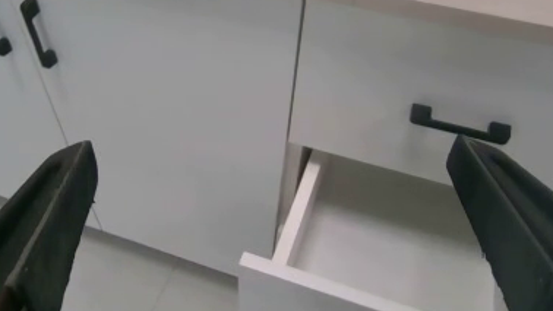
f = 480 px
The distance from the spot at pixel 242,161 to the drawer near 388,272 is 0.269 meters.
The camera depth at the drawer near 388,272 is 0.713 meters.
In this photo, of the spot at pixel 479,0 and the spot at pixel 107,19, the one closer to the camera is the spot at pixel 479,0.
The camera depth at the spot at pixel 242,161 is 0.684 meters.
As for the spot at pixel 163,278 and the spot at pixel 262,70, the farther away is the spot at pixel 163,278.
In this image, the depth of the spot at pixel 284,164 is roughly 0.668 meters.
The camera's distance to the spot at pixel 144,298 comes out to 0.983 meters.
